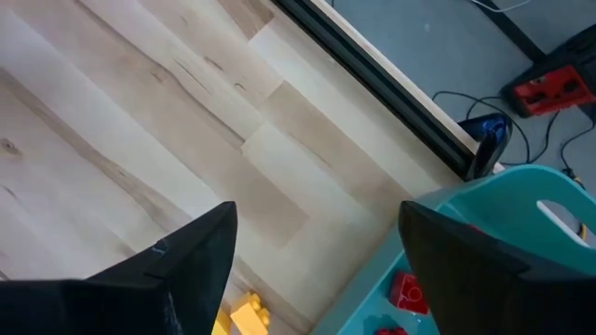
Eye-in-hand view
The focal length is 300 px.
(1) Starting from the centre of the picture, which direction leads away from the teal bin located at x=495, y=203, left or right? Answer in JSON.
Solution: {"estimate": "left"}
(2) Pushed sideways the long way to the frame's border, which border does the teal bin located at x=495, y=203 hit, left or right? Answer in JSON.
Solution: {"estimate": "left"}
